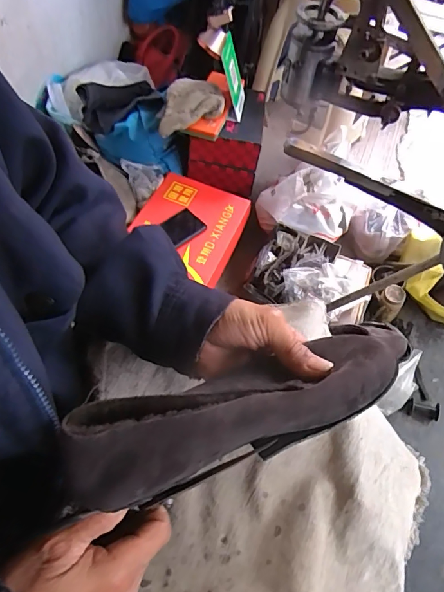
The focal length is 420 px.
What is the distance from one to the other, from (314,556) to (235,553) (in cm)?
7.1

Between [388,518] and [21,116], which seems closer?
[21,116]

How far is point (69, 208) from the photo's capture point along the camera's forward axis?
36.1 cm

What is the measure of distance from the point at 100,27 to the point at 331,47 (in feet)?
2.247

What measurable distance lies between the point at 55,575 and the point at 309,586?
8.55 inches

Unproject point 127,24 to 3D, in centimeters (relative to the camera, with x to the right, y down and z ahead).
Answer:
(-22.9, -65.9, 101.4)

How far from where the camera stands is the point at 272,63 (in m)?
0.982

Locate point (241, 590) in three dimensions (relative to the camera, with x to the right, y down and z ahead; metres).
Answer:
(0.017, 0.250, 0.356)

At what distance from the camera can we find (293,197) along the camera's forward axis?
0.850 metres

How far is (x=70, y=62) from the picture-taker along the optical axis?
0.899m

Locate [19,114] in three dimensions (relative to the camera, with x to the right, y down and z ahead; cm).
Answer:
(-14.3, -12.8, 29.6)

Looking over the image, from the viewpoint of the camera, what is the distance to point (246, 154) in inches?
34.62

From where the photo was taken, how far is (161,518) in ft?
1.021

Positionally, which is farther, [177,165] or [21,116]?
[177,165]

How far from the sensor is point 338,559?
395 millimetres

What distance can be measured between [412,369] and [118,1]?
101.3 centimetres

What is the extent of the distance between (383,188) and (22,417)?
512mm

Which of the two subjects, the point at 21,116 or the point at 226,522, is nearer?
the point at 21,116

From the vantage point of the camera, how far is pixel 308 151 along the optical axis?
0.587 meters

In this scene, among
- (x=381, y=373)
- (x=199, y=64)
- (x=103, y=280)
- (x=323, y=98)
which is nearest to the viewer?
(x=381, y=373)

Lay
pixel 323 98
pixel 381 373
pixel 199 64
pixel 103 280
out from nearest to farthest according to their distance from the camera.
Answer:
pixel 381 373 < pixel 103 280 < pixel 323 98 < pixel 199 64

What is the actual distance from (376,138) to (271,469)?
1.065m

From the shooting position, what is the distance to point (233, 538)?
0.387 meters
